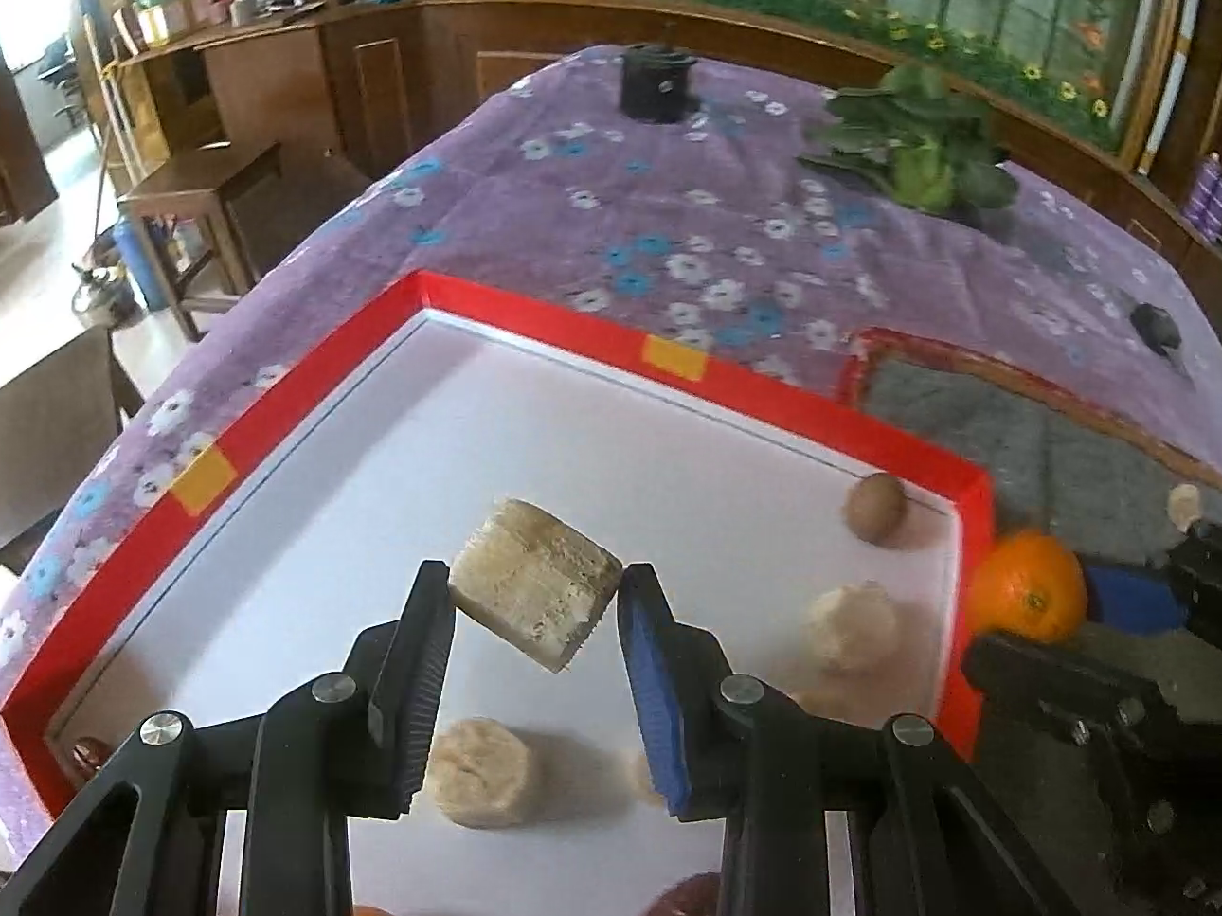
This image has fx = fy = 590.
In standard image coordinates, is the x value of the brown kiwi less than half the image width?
no
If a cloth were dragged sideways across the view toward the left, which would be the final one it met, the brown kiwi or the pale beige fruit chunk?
the pale beige fruit chunk
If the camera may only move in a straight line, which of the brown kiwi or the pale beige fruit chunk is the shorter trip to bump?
the pale beige fruit chunk
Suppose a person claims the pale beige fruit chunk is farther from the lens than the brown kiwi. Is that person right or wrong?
wrong
